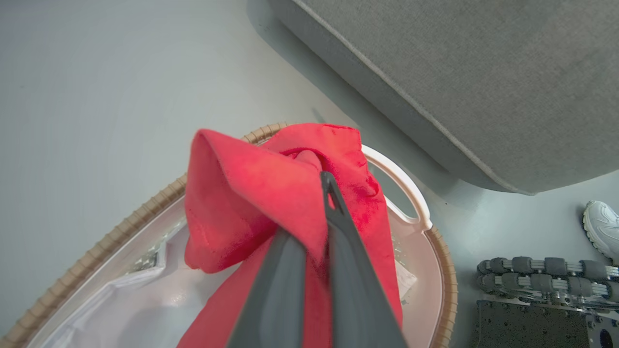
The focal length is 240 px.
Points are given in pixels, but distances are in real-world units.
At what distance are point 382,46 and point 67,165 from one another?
1.366 feet

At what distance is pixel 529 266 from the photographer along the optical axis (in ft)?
0.904

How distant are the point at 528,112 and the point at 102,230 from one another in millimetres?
497

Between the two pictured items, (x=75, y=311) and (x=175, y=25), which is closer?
(x=75, y=311)

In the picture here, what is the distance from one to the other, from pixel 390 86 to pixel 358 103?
13.2 cm

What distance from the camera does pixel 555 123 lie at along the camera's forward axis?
0.237m

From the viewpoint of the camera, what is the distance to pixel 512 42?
0.709 ft

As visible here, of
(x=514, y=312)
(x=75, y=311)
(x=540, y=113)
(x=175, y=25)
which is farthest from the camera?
(x=175, y=25)

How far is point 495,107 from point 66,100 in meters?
0.537

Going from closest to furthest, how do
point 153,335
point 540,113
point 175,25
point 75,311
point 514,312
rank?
point 75,311, point 153,335, point 540,113, point 514,312, point 175,25

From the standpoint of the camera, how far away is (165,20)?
385 millimetres

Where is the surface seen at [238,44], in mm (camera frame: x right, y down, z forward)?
(-127, -221, 415)

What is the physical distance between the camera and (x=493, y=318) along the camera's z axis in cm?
30.4

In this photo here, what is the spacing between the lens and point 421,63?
27.7cm

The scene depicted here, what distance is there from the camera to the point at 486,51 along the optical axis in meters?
0.233

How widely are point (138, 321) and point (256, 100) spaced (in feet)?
1.043

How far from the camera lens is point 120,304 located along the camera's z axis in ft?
0.551

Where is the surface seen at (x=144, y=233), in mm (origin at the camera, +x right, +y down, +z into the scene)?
(-117, 47, 163)

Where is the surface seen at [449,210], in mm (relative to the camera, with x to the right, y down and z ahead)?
(265, 82, 439)

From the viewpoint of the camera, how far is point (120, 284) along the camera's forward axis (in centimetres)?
16.6

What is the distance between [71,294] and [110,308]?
0.037m

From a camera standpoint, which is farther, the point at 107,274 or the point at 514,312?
the point at 514,312

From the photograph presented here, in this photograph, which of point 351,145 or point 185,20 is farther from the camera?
point 185,20
